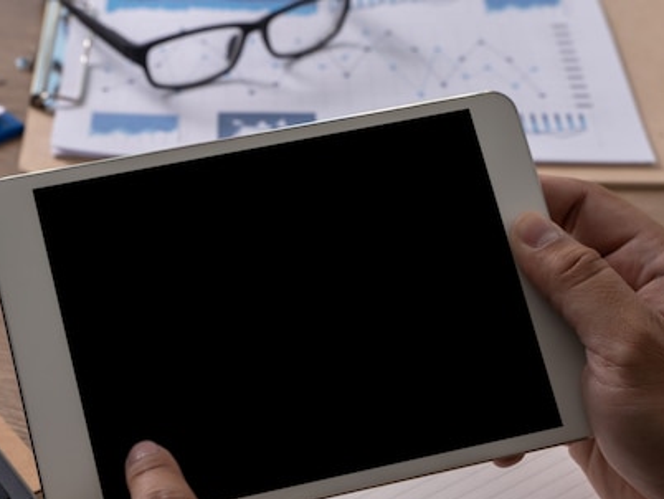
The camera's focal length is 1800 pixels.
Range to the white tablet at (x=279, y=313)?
roughly 25in

